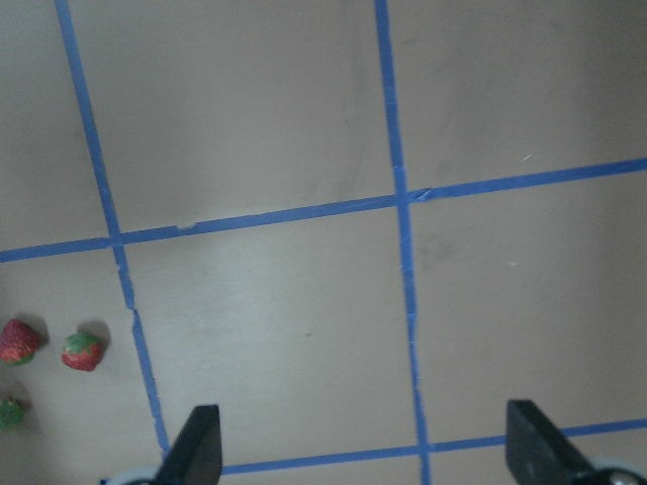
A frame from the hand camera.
How much distance separates the camera from the spot at pixel (139, 431)? Report lengths in inches.
17.1 inches

Can you measure the spot at pixel (130, 353) to the spot at pixel (139, 431)? Report lengths in inches.
3.1 inches

Does the gap between the lens and the spot at pixel (94, 107) exceed 30 inches?
no

Distance of the spot at pixel (377, 329) from the lens? Report lengths in inches.
16.2 inches

What is the depth value of the spot at pixel (162, 41)? Report lengths in inches.
14.4 inches

